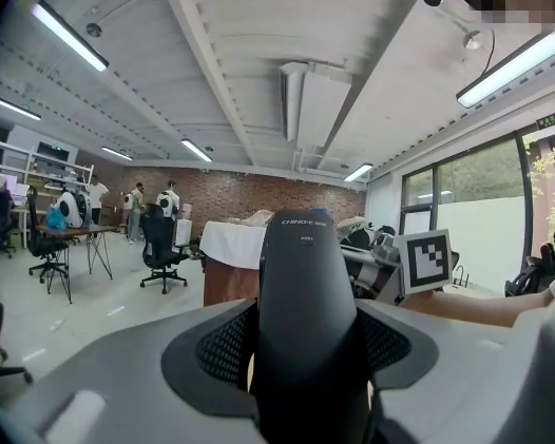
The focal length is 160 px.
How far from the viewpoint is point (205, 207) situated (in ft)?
14.29

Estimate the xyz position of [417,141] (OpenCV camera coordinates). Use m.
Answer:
(2.389, -1.447, 1.984)

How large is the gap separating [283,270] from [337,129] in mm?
2780

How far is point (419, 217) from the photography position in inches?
95.13

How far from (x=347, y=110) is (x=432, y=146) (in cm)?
158.1

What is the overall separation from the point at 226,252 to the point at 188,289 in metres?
1.71

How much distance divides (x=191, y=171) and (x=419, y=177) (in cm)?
584.1

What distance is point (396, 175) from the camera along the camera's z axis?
2.96 metres

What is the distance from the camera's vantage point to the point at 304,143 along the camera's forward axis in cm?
256.4

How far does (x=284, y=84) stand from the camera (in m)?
1.43

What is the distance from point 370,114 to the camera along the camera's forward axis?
71.23 inches

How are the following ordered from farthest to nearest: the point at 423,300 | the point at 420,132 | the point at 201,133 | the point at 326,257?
the point at 201,133 > the point at 420,132 > the point at 423,300 > the point at 326,257

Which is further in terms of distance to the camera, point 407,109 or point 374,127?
point 374,127

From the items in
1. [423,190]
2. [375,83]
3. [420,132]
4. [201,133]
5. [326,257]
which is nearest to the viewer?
[326,257]

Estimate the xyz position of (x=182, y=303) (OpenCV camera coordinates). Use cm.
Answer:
(-113.6, 93.1, 164.1)

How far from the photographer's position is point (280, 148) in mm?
3492

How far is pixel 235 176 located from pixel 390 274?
463.2 centimetres

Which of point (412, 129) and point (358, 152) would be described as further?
point (358, 152)

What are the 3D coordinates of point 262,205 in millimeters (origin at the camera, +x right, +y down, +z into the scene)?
(-415, -456, 4303)

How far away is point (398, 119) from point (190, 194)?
5.07 meters

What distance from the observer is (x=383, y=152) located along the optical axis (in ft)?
8.80

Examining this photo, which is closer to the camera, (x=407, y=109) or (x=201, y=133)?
(x=407, y=109)

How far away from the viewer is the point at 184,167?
174.78 inches
